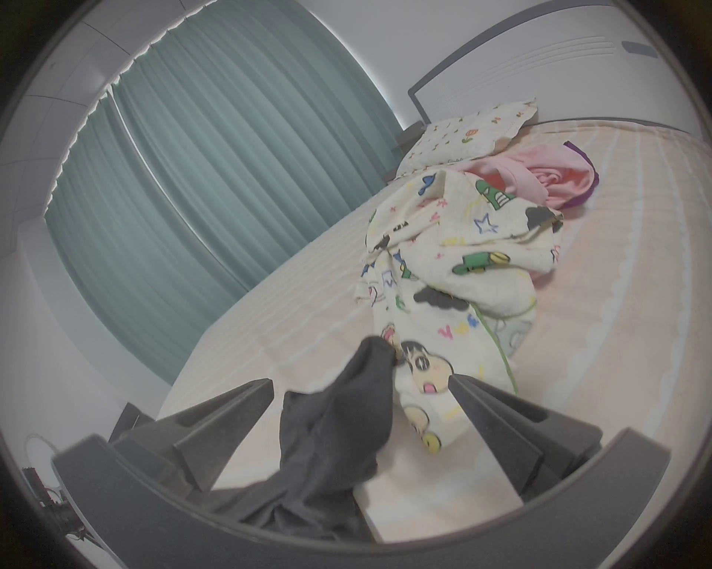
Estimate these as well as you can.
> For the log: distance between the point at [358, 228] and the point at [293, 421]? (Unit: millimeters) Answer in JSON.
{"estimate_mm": 589}
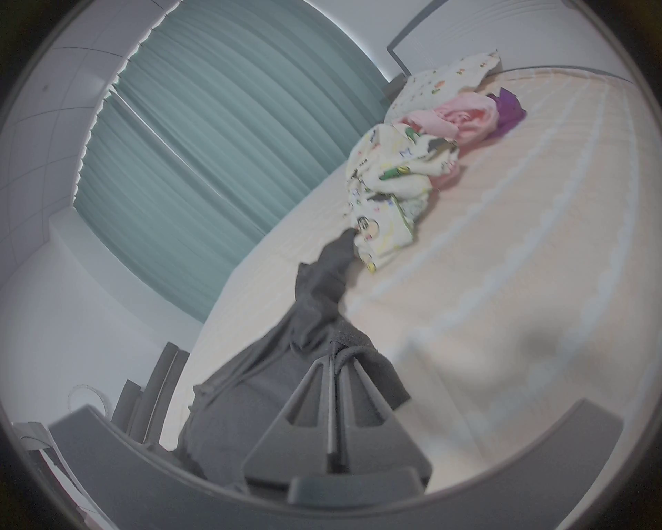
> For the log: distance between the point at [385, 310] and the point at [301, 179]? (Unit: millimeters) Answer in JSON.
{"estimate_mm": 1473}
